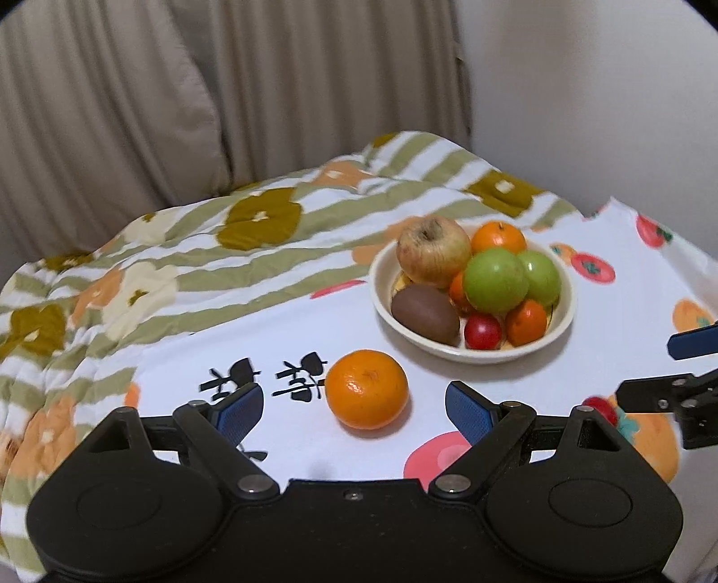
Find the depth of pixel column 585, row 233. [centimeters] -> I'd say 37.9 cm.
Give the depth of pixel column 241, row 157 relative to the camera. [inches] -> 42.9 in, roughly.
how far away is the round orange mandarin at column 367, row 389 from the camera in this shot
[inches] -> Somewhere near 8.5 in.
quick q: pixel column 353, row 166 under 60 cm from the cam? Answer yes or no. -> No
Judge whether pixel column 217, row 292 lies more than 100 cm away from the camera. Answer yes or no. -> No
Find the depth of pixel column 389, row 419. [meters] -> Around 0.220 m.
